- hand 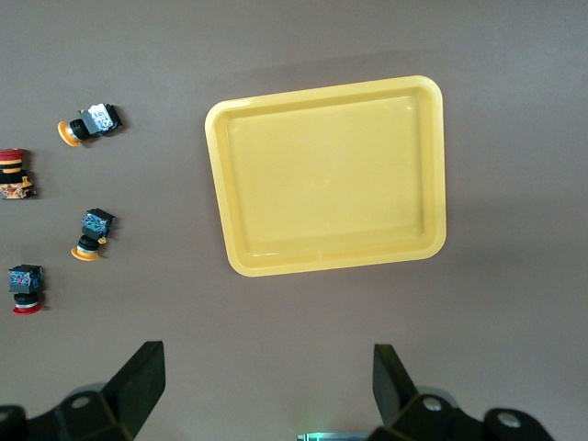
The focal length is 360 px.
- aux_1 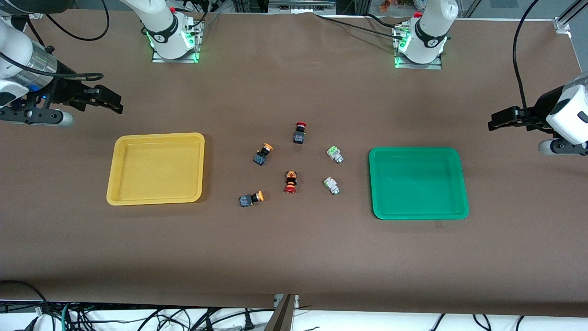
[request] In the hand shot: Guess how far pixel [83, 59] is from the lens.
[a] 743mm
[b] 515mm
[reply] b
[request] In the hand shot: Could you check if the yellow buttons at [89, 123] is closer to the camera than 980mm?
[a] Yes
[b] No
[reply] a
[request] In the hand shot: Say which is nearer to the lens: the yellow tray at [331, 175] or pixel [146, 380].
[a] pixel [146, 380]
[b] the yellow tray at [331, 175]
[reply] a
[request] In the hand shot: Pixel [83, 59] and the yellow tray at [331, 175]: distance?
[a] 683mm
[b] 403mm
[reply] b
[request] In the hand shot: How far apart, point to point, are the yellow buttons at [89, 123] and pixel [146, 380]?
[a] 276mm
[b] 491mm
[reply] b
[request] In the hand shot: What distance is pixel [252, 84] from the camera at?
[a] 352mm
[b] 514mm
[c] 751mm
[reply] b
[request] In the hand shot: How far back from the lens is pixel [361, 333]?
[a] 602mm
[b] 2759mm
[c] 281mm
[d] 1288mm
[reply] a
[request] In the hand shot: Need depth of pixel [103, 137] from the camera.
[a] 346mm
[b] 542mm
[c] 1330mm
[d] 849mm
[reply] b
